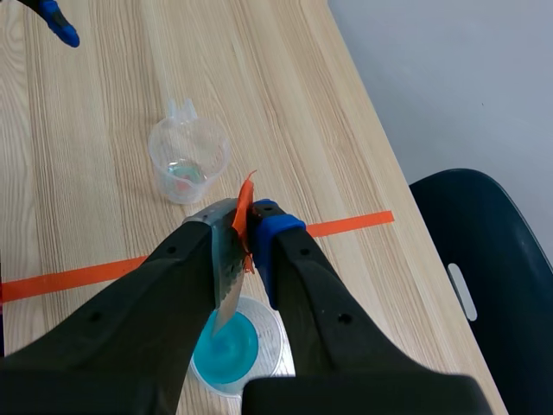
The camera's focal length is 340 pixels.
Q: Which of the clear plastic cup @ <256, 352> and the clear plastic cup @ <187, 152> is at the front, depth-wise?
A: clear plastic cup @ <256, 352>
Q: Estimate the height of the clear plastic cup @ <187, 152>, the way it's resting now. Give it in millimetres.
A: 90
